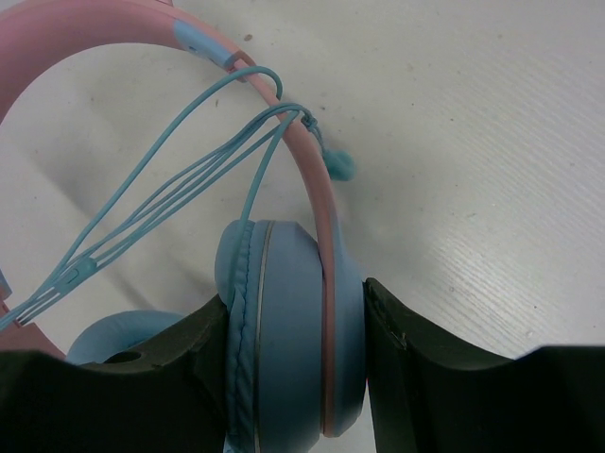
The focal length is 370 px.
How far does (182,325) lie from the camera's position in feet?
0.316

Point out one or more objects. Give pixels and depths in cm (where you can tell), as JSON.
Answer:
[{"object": "thin blue cord", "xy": [180, 203]}, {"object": "pink cat-ear headband", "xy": [313, 170], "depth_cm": 12.3}]

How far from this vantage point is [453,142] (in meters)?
0.216

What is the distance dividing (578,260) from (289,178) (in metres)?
0.172

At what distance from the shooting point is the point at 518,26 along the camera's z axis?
0.676 feet

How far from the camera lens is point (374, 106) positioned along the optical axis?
0.740 ft

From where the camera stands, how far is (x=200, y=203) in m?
0.255

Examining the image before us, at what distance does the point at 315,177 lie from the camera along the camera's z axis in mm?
123

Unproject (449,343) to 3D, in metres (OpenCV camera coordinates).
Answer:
(0.032, 0.026, 0.083)

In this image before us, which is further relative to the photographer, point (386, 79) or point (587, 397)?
point (386, 79)

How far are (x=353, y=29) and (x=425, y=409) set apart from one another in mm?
224

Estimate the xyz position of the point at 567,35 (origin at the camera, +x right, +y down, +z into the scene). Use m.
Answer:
(0.142, -0.106, 0.201)

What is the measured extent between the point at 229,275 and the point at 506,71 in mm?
196

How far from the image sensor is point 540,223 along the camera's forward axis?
20.7 cm

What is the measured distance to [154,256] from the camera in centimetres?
26.5

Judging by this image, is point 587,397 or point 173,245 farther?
point 173,245

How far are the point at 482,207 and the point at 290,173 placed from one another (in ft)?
0.384
